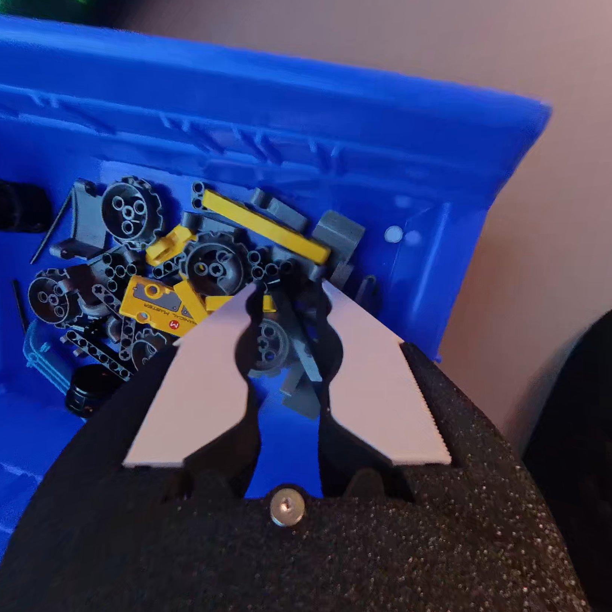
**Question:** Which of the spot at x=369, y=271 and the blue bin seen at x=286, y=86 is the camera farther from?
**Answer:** That's the spot at x=369, y=271.

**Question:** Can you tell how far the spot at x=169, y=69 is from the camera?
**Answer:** Around 6.8 cm.

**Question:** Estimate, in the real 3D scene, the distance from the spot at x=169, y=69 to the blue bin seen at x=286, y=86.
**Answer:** Straight line: 2.8 cm.

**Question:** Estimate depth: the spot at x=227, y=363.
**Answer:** It's 8.7 cm away.

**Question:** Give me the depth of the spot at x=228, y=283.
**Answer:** The camera is 15.6 cm from the spot at x=228, y=283.

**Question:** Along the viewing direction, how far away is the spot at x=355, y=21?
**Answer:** The spot at x=355, y=21 sits about 14.7 cm away.

